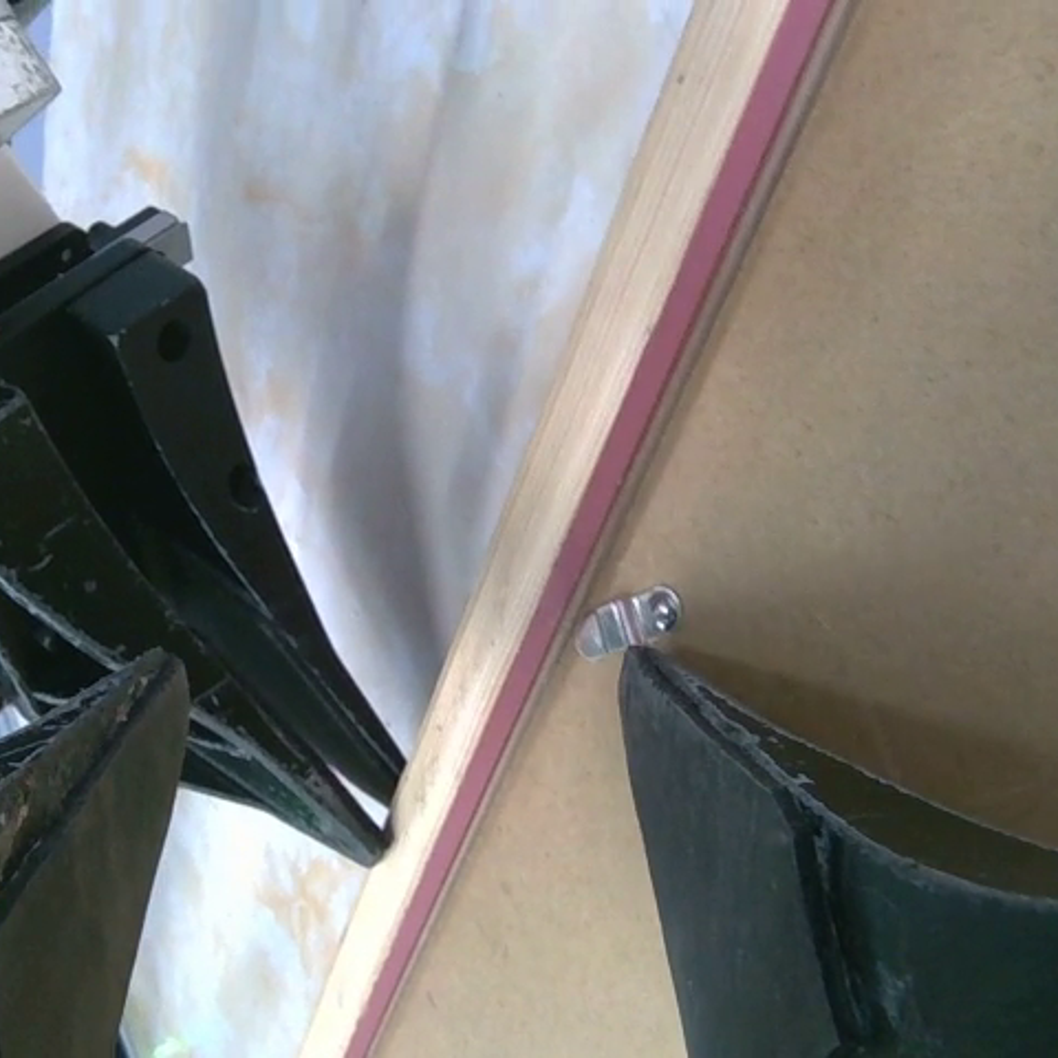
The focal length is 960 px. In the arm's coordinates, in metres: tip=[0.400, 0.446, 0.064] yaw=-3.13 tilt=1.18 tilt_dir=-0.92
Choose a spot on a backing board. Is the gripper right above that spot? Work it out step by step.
Backing board: at (1039, 395)
Going straight down, the gripper lands at: (534, 652)
Error right in the picture ≈ 0.075 m
Error up in the picture ≈ 0.038 m
Picture right, in the arm's axes = (cos(yaw), sin(yaw)) = (cos(-3.13), sin(-3.13)) = (-1.000, -0.012)
Picture up, in the arm's axes = (-sin(yaw), cos(yaw)) = (0.012, -1.000)
Move = error right × picture right + error up × picture up = 0.075 × (-1.000, -0.012) + 0.038 × (0.012, -1.000) = (-0.075, -0.039) m
Target = tip + move = (0.400, 0.446) + (-0.075, -0.039) = (0.325, 0.407) m
Length of the move = √((-0.075)² + (-0.039)²) = 0.085 m
Lined up (within 0.02 m)? 0.085 ≥ 0.02, so no
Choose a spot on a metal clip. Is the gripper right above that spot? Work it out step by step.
Metal clip: at (627, 620)
Going straight down, the gripper lands at: (534, 652)
Error right in the picture ≈ 0.017 m
Error up in the picture ≈ 0.007 m
Picture right, in the arm's axes = (cos(yaw), sin(yaw)) = (cos(-3.13), sin(-3.13)) = (-1.000, -0.012)
Picture up, in the arm's axes = (-sin(yaw), cos(yaw)) = (0.012, -1.000)
Move = error right × picture right + error up × picture up = 0.017 × (-1.000, -0.012) + 0.007 × (0.012, -1.000) = (-0.017, -0.007) m
Target = tip + move = (0.400, 0.446) + (-0.017, -0.007) = (0.383, 0.439) m
Length of the move = √((-0.017)² + (-0.007)²) = 0.018 m
Lined up (within 0.02 m)? 0.018 < 0.02, so yes
